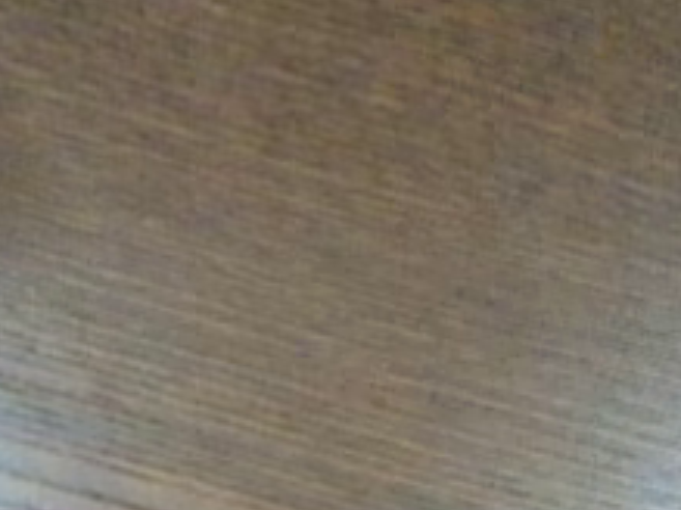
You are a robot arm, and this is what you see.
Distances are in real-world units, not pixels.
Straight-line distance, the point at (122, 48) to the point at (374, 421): 7.6 centimeters.
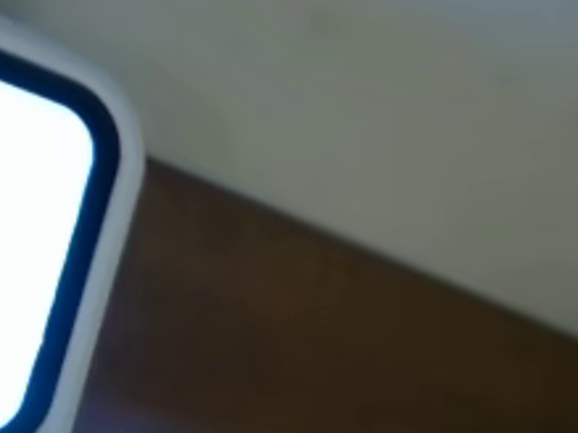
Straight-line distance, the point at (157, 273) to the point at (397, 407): 11.8 centimeters.
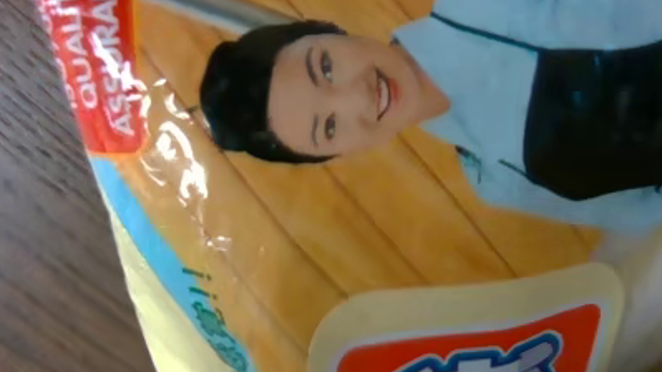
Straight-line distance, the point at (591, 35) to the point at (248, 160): 4.8 centimeters.
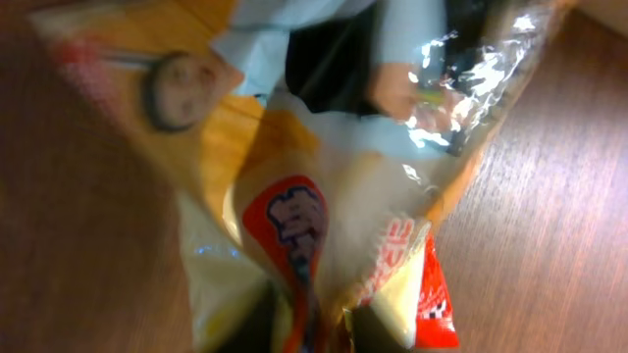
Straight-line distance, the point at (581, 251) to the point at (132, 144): 39.8 centimeters.
